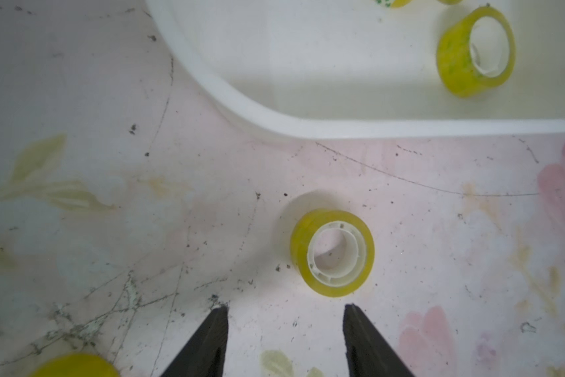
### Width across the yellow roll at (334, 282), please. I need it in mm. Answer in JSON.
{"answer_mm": 48}

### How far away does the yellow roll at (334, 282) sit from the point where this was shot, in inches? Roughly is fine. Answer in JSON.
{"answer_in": 5}

